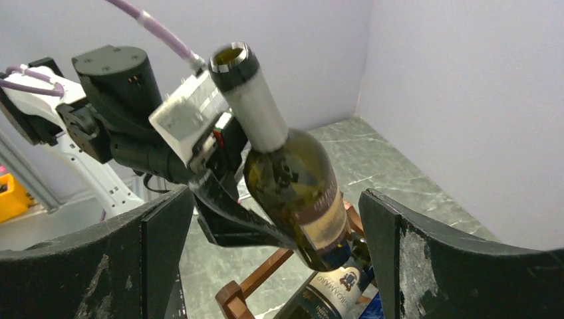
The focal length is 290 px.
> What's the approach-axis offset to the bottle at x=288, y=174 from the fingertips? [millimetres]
48 millimetres
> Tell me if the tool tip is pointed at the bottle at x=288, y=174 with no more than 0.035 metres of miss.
no
